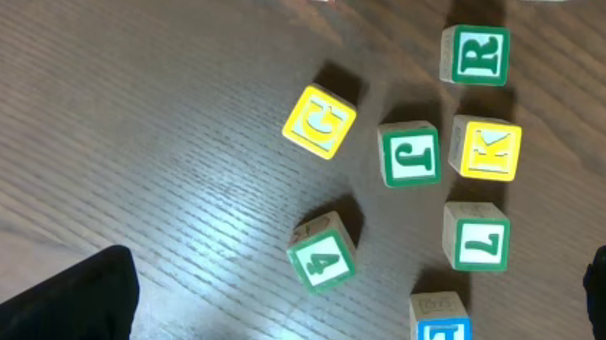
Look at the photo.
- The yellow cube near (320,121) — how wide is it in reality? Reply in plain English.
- The yellow cube near (320,121) is approximately 0.03 m in width.
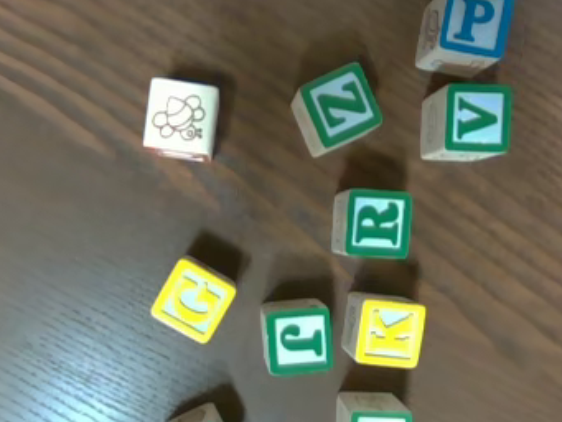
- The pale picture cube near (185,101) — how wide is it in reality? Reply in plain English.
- The pale picture cube near (185,101) is approximately 0.03 m in width.
